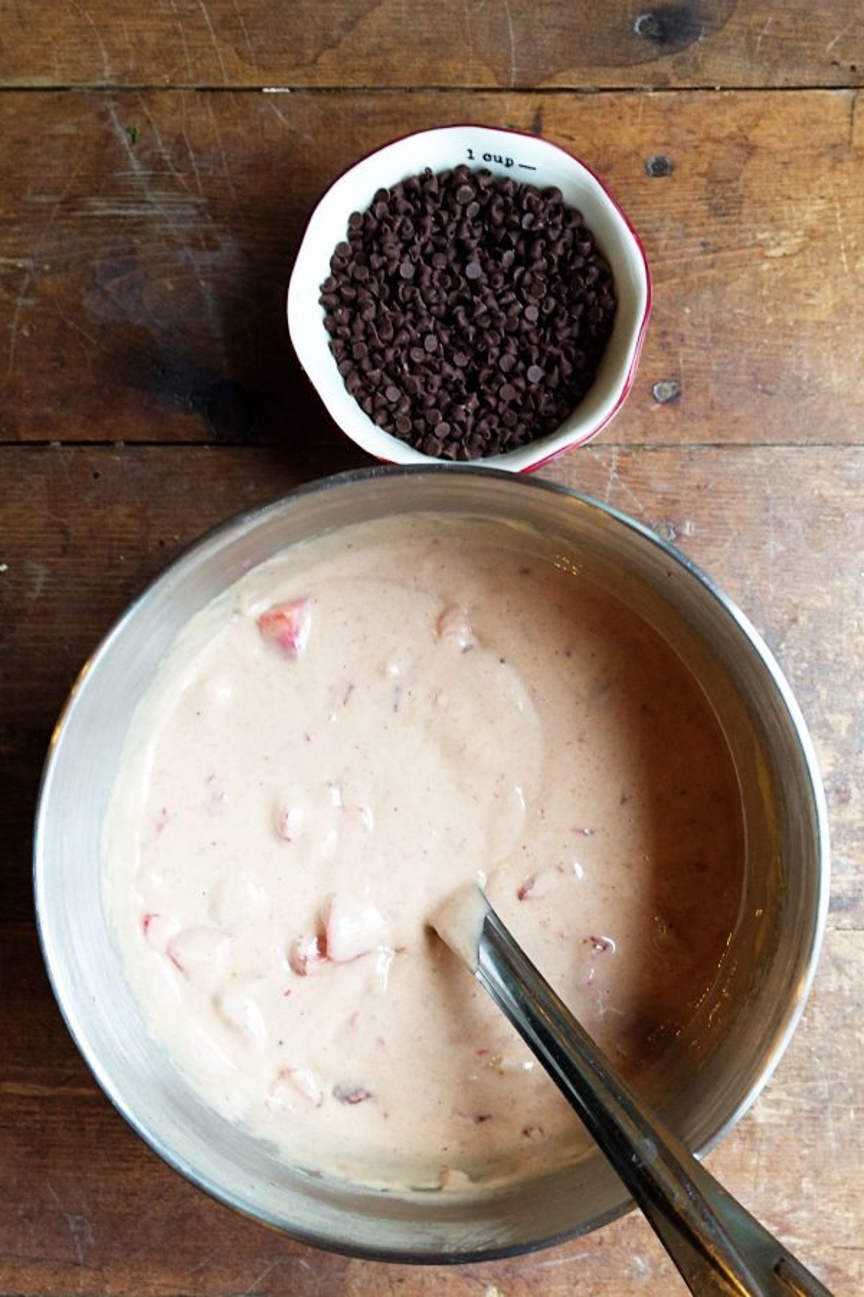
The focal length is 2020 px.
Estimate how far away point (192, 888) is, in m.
0.585
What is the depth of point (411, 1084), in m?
0.585
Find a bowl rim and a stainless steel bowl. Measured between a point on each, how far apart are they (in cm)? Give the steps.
Bowl rim: at (183, 567), depth ≈ 55.0 cm
Stainless steel bowl: at (703, 1055), depth ≈ 58.7 cm
Difference across the image ≈ 20.3 cm
Depth difference = 58.7 - 55.0 = 3.7 cm
Straight-line distance = √(difference across the image² + depth difference²) = √(20.3² + 3.7²) = 20.6 cm
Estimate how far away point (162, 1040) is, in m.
0.587
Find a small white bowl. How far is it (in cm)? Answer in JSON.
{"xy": [501, 163], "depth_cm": 61.2}
